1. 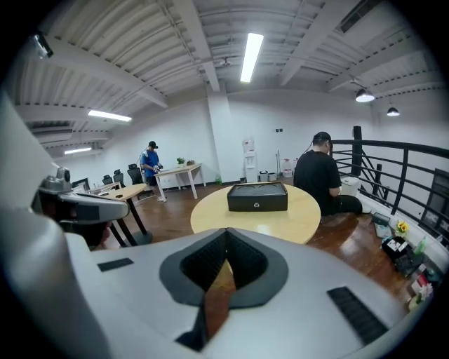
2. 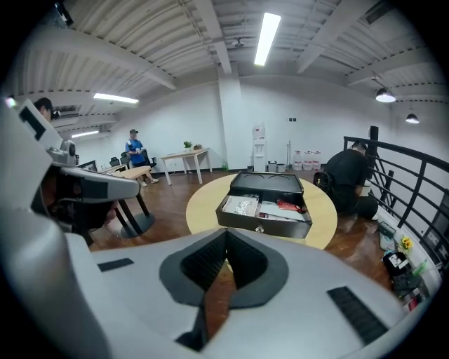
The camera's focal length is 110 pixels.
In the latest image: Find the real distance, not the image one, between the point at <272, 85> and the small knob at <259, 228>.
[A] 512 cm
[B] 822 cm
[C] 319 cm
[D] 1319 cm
[C] 319 cm
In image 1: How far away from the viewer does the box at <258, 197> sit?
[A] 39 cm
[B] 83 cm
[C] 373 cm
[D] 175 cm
[A] 39 cm
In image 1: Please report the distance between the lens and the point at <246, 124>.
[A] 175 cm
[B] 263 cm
[B] 263 cm
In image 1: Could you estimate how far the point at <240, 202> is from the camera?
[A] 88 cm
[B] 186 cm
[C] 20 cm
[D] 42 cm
[D] 42 cm
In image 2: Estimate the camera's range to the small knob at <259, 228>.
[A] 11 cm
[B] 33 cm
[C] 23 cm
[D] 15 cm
[C] 23 cm
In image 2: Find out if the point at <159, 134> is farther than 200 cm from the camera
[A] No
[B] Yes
[B] Yes
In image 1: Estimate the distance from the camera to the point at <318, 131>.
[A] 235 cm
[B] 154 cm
[A] 235 cm
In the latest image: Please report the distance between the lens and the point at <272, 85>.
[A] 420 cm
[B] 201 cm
[B] 201 cm
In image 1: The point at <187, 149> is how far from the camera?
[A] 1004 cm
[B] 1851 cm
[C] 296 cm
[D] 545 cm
[C] 296 cm
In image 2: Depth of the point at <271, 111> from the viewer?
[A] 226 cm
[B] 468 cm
[A] 226 cm
